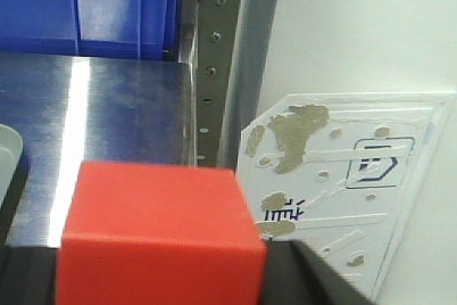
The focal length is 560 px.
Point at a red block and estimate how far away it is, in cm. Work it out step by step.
Location: (163, 255)
Endpoints: (57, 280), (257, 293)
Span in pixels = √((257 − 57)² + (293 − 280)²) = 200 px
Real span ≈ 3.2 cm
Distance from the camera = focal length × real span ÷ span in pixels = 560 × 3.2 ÷ 200 = 9.0 cm
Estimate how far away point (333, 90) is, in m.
0.837
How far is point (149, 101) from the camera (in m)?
0.519
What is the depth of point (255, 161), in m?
0.880
